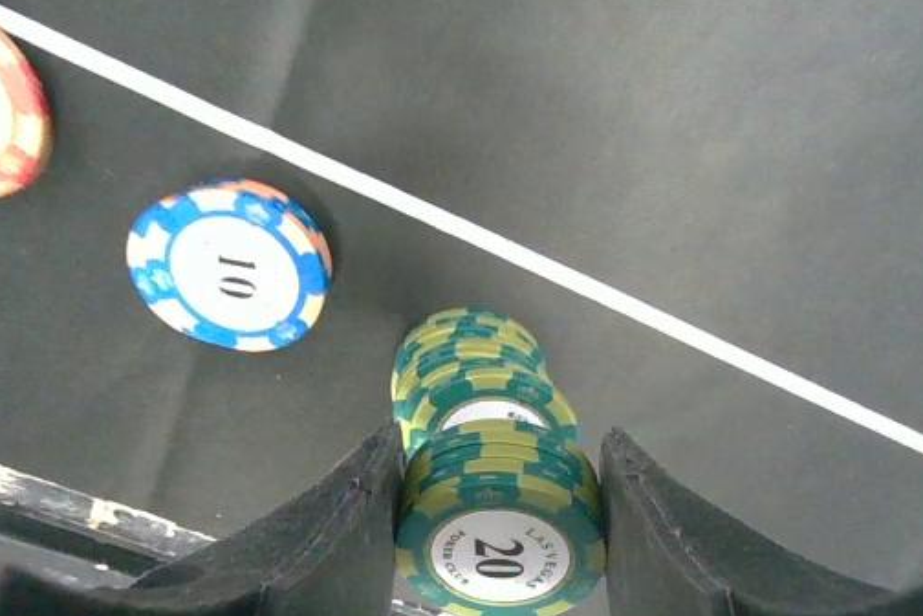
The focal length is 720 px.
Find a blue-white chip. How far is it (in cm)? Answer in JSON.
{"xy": [226, 255], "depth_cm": 15.8}
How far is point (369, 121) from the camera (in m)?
0.155
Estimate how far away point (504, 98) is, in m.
0.152
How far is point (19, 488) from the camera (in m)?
0.232
